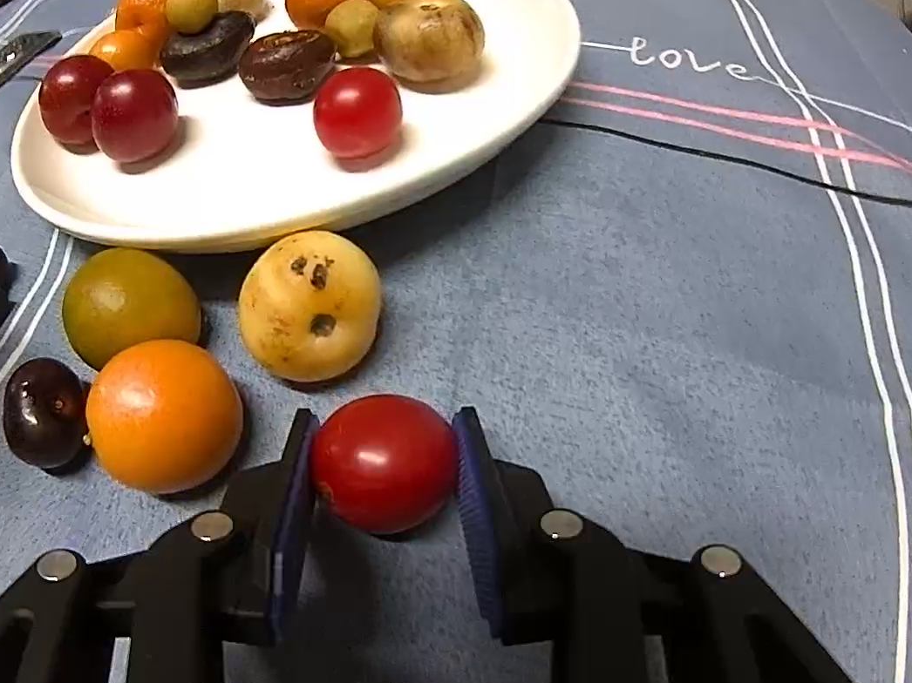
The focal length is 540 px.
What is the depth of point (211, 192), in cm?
18.8
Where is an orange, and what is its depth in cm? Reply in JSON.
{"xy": [160, 406], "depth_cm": 10.8}
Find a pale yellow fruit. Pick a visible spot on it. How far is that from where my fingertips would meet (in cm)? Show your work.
Where the fingertips would meet: pixel (393, 436), depth ≈ 12.9 cm
Pale yellow fruit: pixel (310, 296), depth ≈ 12.3 cm
Ahead = object depth − fingertip depth = 12.3 − 12.9 = -0.6 cm
Right of the fingertips ≈ -1.9 cm
Down from the fingertips ≈ -3.5 cm
Total distance = √(ahead² + right² + down²) = √((-0.6)² + (-1.9)² + (-3.5)²) = 4.0 cm
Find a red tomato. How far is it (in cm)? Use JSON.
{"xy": [384, 461], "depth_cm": 10.1}
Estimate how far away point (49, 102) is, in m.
0.190
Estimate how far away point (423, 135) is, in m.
0.192
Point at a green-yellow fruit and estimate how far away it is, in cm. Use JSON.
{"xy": [126, 296], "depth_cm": 13.0}
